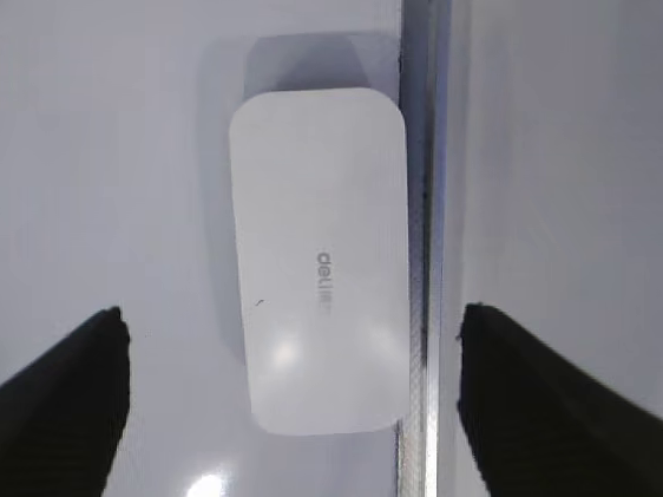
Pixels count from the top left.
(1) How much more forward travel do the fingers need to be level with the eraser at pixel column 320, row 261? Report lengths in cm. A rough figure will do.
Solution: I'd say 9 cm.
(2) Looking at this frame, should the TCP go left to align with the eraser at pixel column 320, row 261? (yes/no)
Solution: No.
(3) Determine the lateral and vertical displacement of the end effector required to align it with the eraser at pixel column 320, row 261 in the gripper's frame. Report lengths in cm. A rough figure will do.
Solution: You'd move 1 cm to the right and 3 cm down.
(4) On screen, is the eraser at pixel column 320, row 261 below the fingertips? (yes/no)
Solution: No.
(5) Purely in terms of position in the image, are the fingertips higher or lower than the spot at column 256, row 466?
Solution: In the image, the fingertips appear higher than the spot at column 256, row 466.
